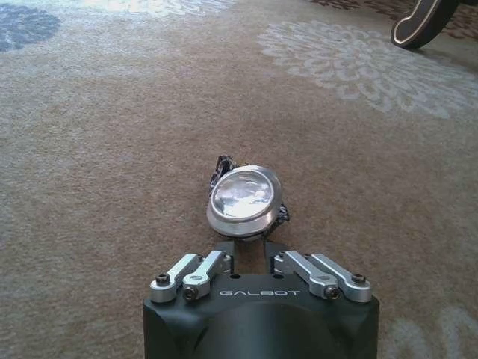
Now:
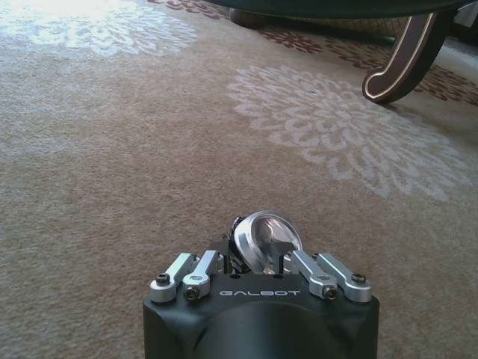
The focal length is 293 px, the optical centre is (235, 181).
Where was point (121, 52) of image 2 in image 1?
[171, 14]
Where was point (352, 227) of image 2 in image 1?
[346, 127]
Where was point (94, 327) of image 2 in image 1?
[152, 157]
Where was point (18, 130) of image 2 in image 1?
[101, 63]
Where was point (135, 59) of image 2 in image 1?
[182, 18]
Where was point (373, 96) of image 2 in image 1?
[400, 42]
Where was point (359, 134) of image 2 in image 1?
[375, 70]
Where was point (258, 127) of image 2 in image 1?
[280, 63]
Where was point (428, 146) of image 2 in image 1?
[447, 81]
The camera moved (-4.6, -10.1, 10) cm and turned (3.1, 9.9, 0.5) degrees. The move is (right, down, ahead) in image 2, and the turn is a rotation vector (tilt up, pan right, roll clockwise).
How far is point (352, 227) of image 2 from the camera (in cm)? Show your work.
Match in image 1: (346, 127)
Lens distortion: small
With the camera's turn undone = (346, 127) rotated by (-3.1, -9.9, -0.5) degrees = (290, 145)
Disparity in y = 145 - 227 = -82 px
Pixels from centre = 145 - 181 = -36 px
Depth = (focal length · move down - pixels from centre · move ahead) / disparity = (293 · (-10.1) - (-36) · 10) / (-82) = (-2959.3 - (-360)) / (-82) = -2599.3 / (-82) = 31.7 cm
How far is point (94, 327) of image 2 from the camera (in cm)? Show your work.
Match in image 1: (152, 157)
Lens distortion: small
With the camera's turn undone = (152, 157) rotated by (-3.1, -9.9, -0.5) degrees = (94, 173)
Disparity in y = 173 - 327 = -154 px
Pixels from centre = 173 - 181 = -8 px
Depth = (focal length · move down - pixels from centre · move ahead) / disparity = (293 · (-10.1) - (-8) · 10) / (-154) = (-2959.3 - (-80)) / (-154) = -2879.3 / (-154) = 18.7 cm
